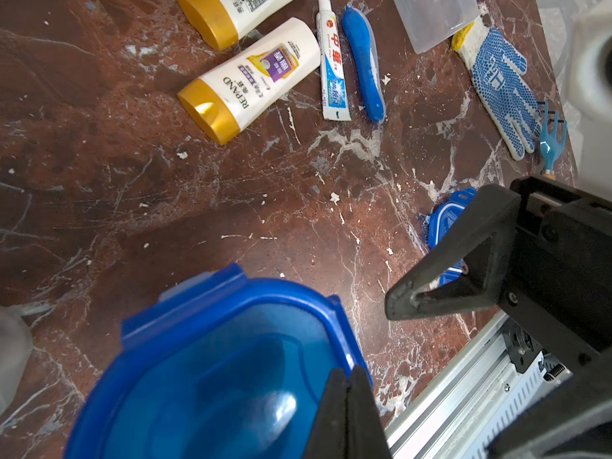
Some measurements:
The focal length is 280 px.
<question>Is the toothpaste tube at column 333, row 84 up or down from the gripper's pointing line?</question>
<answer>up</answer>
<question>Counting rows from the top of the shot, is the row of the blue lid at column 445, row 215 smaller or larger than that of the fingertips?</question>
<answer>smaller</answer>
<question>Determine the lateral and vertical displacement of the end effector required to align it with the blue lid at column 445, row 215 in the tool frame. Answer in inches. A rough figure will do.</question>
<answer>5 in right, then 2 in down</answer>
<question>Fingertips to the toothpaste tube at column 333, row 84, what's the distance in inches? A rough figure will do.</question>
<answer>10 in</answer>
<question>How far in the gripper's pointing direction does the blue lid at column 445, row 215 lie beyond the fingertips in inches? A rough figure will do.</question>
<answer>10 in</answer>
